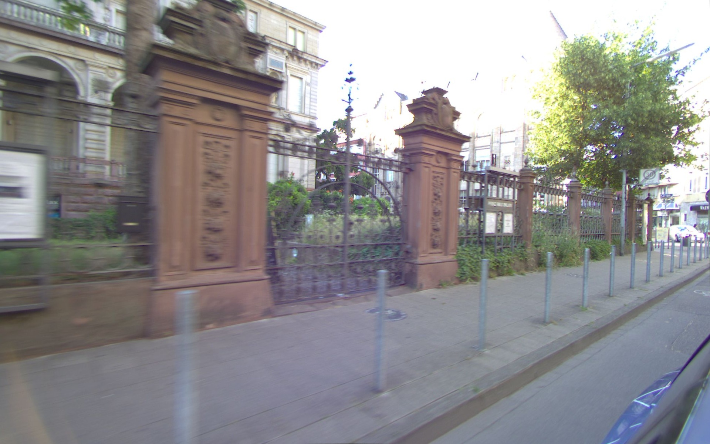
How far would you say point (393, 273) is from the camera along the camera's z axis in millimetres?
6942

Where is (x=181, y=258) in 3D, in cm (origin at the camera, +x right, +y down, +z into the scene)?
(-183, 42, 396)

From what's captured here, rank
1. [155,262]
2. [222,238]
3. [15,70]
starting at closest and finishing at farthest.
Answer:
[15,70], [155,262], [222,238]

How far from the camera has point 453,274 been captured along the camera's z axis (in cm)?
705

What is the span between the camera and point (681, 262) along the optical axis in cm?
1225

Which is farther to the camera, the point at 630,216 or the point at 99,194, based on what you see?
the point at 630,216

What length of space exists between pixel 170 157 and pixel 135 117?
0.49 meters

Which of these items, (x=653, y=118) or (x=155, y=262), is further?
(x=653, y=118)

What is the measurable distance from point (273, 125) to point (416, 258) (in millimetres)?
3368

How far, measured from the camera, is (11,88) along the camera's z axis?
3.15m

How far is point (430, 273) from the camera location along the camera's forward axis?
261 inches

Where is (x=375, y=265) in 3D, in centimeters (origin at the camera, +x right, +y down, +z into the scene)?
(49, 89, 708)

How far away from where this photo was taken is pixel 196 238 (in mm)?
4148

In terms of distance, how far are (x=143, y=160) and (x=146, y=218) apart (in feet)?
3.28

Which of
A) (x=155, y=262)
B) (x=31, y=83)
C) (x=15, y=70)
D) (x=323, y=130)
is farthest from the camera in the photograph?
(x=323, y=130)

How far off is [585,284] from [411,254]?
385cm

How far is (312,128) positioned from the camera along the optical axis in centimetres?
526

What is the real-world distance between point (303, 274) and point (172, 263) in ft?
12.0

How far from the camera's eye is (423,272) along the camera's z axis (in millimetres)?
6493

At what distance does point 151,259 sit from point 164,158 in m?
1.06

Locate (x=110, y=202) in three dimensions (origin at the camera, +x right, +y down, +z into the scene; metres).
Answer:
(-2.36, -0.14, 3.61)

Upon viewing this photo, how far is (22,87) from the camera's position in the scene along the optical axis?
10.7ft

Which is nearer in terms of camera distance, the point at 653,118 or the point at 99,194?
the point at 99,194
